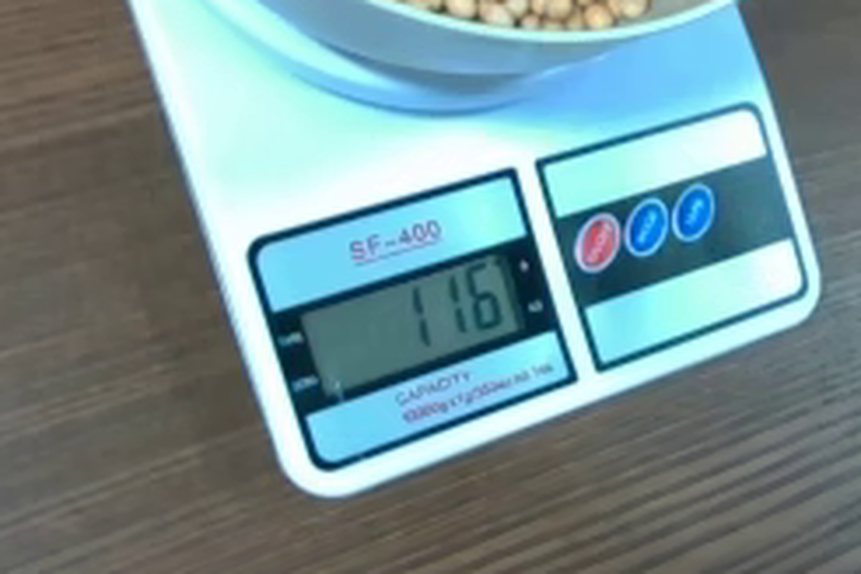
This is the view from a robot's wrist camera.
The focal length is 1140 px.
What vertical direction in the picture is the display at (400,327) from the scale at (509,239), up or down? down
I need to know whether the display at (400,327) is too wide for fingers that open to 0.049 m. Is it? Reply YES or NO. NO
